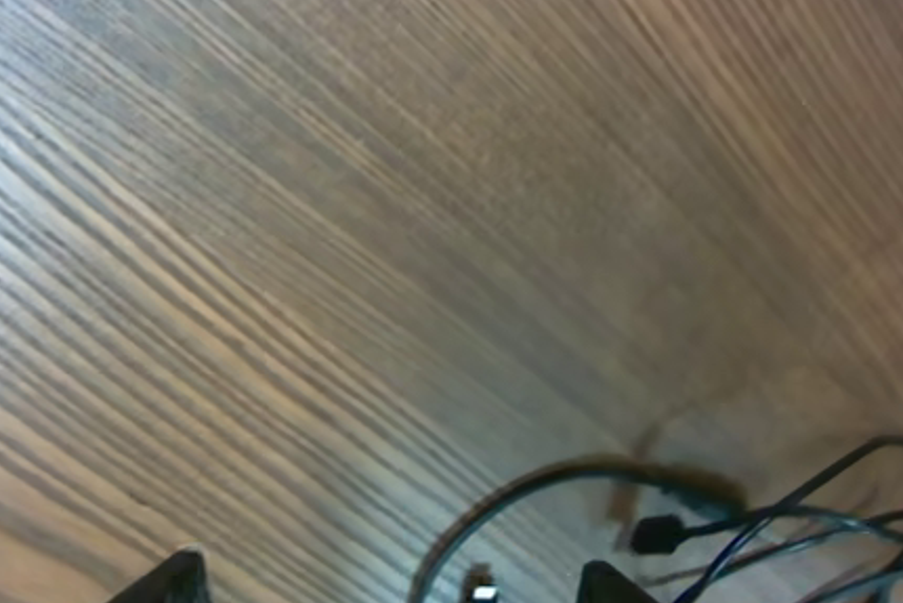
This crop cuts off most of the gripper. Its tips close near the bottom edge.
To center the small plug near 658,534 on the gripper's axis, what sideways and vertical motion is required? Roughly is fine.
4 inches to the right and 4 inches down
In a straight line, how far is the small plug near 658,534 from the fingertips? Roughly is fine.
8 inches
